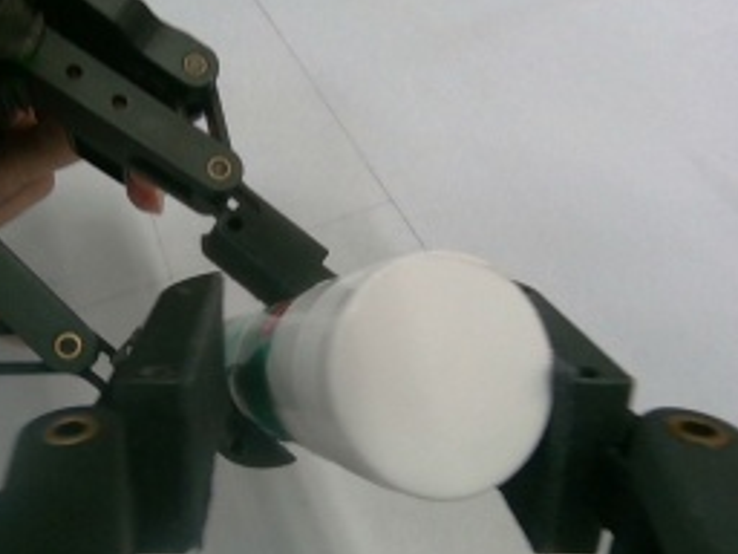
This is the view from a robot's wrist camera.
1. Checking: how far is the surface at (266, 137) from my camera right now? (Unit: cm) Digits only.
28.2
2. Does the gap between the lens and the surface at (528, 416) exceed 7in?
no
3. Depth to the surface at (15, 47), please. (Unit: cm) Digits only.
11.3
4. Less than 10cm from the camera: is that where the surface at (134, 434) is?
yes
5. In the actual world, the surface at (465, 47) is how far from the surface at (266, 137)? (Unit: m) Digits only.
0.111
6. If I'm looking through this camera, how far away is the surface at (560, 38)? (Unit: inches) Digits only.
12.6
